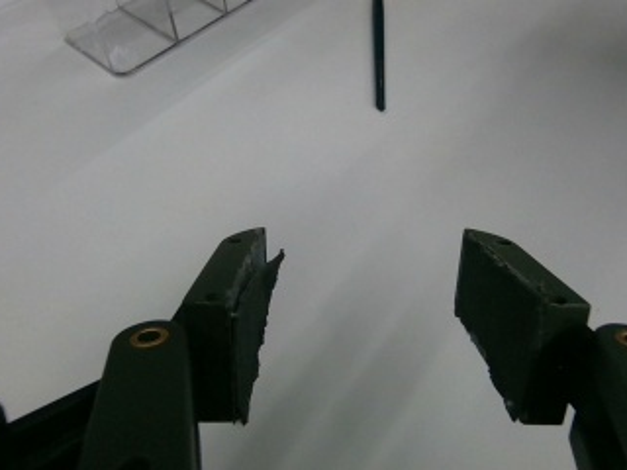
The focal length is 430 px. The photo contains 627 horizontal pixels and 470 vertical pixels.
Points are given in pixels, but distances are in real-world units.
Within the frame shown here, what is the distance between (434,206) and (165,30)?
19.0 centimetres

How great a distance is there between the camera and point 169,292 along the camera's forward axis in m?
0.18

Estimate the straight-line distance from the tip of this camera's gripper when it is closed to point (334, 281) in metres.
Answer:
0.08

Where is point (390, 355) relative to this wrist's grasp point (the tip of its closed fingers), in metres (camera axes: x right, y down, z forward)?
(0.019, 0.042, 0.061)

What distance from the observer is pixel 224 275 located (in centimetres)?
8.0

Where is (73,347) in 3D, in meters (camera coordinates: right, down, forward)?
(-0.096, 0.045, 0.172)

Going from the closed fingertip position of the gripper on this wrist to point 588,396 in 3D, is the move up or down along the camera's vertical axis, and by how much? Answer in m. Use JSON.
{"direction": "down", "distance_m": 0.018}

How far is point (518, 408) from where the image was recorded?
0.07 m

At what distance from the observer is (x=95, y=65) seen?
256 mm

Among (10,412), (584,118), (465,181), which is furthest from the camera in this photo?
(584,118)

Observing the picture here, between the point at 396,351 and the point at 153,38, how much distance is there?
0.741ft

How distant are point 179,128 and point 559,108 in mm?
222

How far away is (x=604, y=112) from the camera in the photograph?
250 mm

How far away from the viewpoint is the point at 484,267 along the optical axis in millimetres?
88

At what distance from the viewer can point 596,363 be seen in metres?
0.06

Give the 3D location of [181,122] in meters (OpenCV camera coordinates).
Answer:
(-0.073, -0.062, 0.236)

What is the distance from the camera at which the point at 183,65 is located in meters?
0.26

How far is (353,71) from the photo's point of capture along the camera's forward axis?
10.26 inches

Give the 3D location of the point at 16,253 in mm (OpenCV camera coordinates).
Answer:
(-132, 8, 193)

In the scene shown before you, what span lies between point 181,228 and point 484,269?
0.15 m

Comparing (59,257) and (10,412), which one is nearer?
(10,412)

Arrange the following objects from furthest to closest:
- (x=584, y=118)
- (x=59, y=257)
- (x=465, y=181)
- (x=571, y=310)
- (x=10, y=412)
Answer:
1. (x=584, y=118)
2. (x=465, y=181)
3. (x=59, y=257)
4. (x=10, y=412)
5. (x=571, y=310)

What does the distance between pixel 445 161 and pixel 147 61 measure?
18.7 cm

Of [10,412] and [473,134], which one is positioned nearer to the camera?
[10,412]

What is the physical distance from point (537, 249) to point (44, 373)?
0.22m

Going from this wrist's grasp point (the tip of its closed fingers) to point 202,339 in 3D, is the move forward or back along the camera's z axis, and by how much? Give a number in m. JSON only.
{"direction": "back", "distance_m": 0.041}
